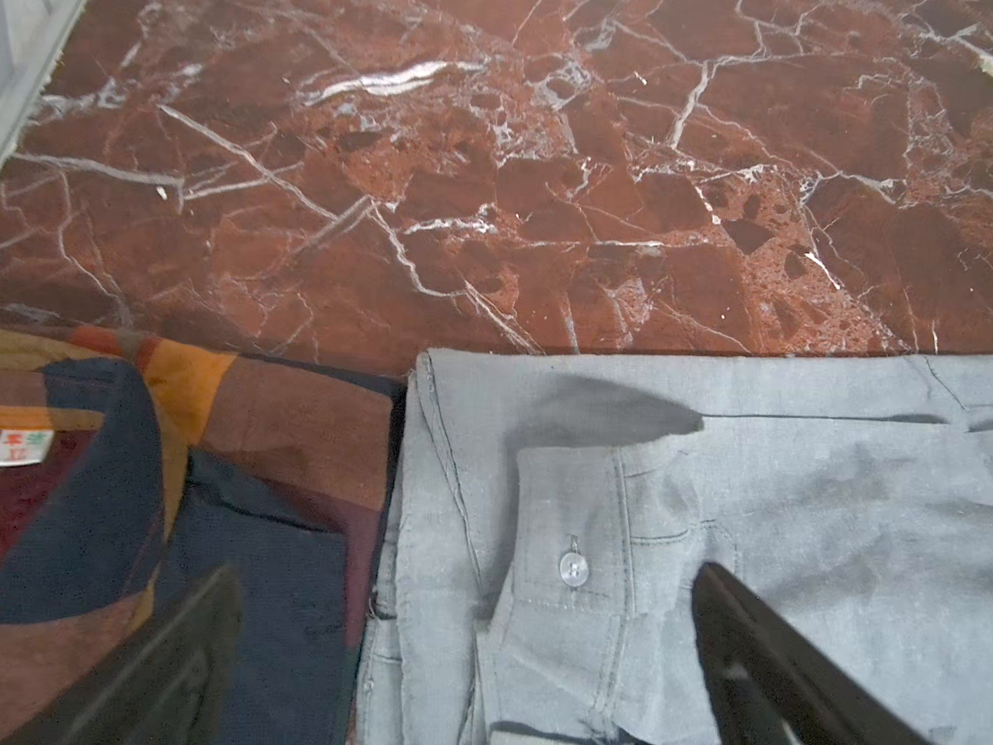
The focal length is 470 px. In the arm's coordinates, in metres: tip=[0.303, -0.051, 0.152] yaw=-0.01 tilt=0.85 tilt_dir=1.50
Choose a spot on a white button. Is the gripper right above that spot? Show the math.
White button: pixel (574, 568)
Going straight down, the gripper lands at: (443, 557)
Error right in the image ≈ 0.055 m
Error up in the image ≈ -0.003 m
Image right, in the arm's axes = (cos(yaw), sin(yaw)) = (cos(-0.01), sin(-0.01)) = (1.000, -0.010)
Image up, in the arm's axes = (-sin(yaw), cos(yaw)) = (0.010, 1.000)
Move = error right * image right + error up * image up = 0.055 * (1.000, -0.010) + (-0.003) * (0.010, 1.000) = (0.055, -0.004) m
Goal = tip + move = (0.303, -0.051) + (0.055, -0.004) = (0.358, -0.055) m
Distance to move = sqrt(0.055^2 + (-0.004)^2) = 0.055 m
Lined up (within 0.02 m)? 0.055 >= 0.02, so no
